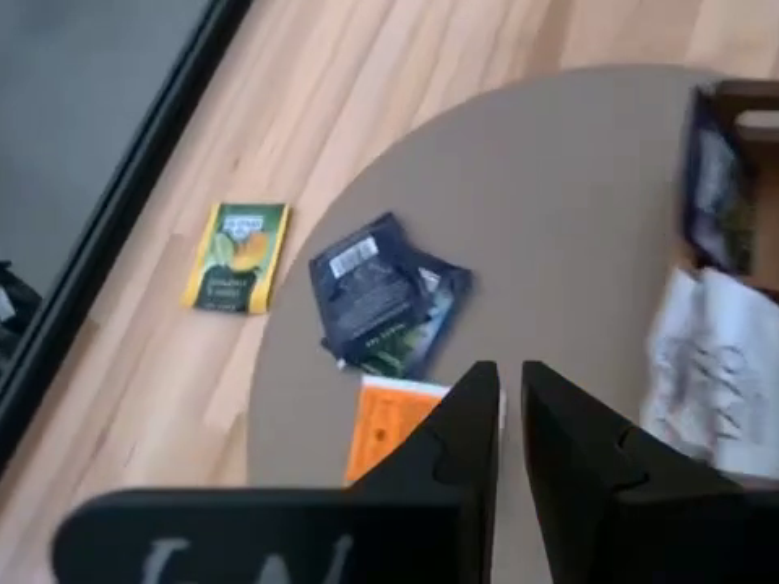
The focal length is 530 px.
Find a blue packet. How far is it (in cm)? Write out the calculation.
Position in the image: (377, 300)
Edges: (322, 316), (415, 263)
Apparent span = sqrt((415 - 322)**2 + (316 - 263)**2) = 107 px
Physical span ~ 6.4 cm
Depth = focal length * physical span / apparent span = 530 * 6.4 / 107 = 31.7 cm
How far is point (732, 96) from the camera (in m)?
0.217
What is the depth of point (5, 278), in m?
1.082
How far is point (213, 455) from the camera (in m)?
0.307
